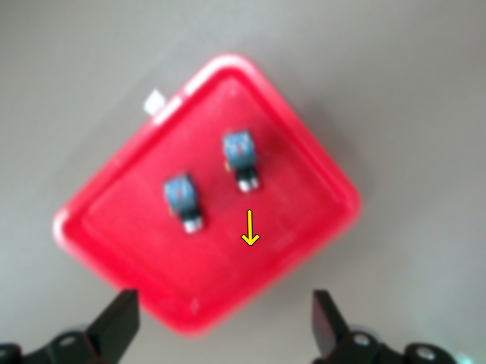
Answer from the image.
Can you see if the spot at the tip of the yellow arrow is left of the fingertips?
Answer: No
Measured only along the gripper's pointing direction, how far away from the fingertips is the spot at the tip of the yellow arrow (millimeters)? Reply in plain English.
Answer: The approach depth from the fingertips to the spot at the tip of the yellow arrow is about 250 mm.
